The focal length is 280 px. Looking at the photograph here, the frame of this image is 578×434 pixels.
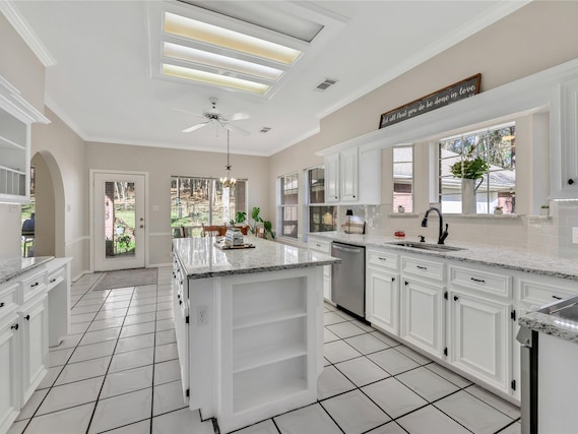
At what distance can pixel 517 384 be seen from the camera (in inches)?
69.2

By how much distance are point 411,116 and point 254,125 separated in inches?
119

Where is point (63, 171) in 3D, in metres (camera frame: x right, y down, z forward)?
(-3.65, -0.74, 4.77)

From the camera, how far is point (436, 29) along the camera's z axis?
8.24 feet

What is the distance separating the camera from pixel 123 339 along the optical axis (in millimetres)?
2949

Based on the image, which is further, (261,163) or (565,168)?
(261,163)

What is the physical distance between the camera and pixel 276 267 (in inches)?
70.8

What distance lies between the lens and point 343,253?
3.38 meters

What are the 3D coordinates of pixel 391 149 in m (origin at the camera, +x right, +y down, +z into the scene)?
(1.31, -0.85, 3.57)

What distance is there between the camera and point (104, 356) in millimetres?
2632

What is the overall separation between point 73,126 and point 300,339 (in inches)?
220

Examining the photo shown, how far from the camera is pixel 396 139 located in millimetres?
3252

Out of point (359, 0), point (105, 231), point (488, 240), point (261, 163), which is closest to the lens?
point (359, 0)

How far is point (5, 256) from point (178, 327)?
1660 mm

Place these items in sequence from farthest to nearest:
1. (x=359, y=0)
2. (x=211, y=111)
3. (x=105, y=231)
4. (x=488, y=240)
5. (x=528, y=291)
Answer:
(x=105, y=231) → (x=211, y=111) → (x=488, y=240) → (x=359, y=0) → (x=528, y=291)

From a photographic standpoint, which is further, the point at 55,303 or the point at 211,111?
the point at 211,111

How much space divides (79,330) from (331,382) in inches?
109

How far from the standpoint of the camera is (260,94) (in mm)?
3755

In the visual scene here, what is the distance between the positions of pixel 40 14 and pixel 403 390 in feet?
13.4

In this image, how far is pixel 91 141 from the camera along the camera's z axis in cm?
606

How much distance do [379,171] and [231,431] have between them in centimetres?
309

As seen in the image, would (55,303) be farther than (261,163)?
No

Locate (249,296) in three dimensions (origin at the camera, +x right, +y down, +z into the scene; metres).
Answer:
(-0.26, 0.53, 1.90)
